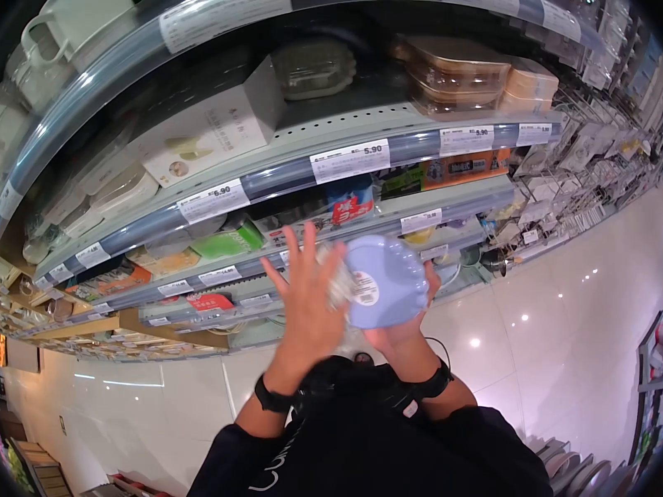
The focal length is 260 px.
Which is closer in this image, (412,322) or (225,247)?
(412,322)

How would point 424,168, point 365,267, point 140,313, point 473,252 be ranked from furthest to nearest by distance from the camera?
point 473,252 > point 140,313 > point 424,168 > point 365,267

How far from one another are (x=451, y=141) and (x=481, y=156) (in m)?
0.249

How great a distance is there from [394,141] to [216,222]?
0.295 metres

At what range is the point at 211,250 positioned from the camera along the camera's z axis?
48.0cm

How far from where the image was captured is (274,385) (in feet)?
0.929

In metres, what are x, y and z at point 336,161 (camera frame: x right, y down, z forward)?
(0.005, -0.097, 0.274)

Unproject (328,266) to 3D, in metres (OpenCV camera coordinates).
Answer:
(-0.003, 0.017, 0.248)

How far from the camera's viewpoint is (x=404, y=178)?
46.5cm

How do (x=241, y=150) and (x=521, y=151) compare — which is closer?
(x=241, y=150)

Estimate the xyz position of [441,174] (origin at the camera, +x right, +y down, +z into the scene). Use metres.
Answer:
(0.223, -0.149, 0.468)

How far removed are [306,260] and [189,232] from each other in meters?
0.230

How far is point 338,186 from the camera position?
390 millimetres

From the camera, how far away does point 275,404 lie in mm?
281

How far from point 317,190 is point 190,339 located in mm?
1067

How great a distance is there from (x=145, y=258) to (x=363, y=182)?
1.461 ft

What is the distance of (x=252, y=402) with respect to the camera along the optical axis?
308 millimetres

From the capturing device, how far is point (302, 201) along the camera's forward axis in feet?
1.283

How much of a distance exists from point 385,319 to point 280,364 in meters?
0.141

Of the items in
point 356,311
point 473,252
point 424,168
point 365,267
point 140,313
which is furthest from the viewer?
point 473,252

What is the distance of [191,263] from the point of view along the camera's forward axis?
487 millimetres

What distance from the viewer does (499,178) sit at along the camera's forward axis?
49.2 cm

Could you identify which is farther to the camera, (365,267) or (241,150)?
(241,150)
